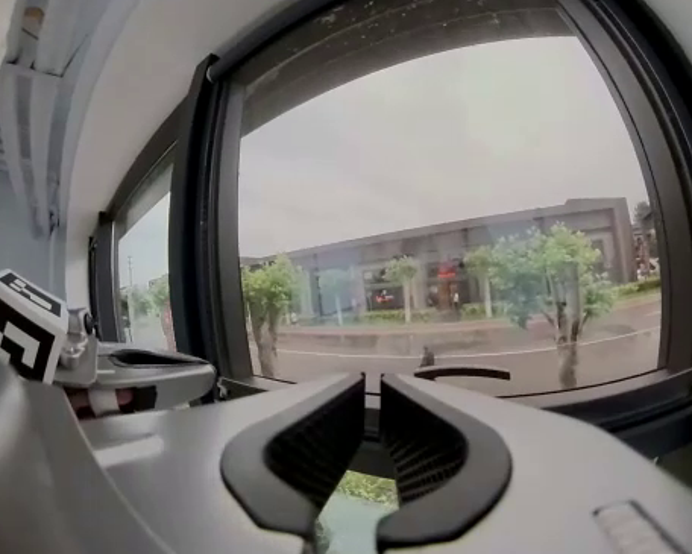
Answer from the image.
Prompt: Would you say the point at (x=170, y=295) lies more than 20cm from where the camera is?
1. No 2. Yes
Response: 2.

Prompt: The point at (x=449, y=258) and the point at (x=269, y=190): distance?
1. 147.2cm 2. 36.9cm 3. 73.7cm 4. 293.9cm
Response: 2.

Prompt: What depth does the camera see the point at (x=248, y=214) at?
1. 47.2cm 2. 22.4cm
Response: 1.

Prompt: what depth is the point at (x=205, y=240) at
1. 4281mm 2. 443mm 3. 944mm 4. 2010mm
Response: 2.

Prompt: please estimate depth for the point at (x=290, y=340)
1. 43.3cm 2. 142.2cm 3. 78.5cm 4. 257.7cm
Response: 1.

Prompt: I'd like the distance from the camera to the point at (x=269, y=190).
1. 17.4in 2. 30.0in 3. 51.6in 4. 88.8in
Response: 1.

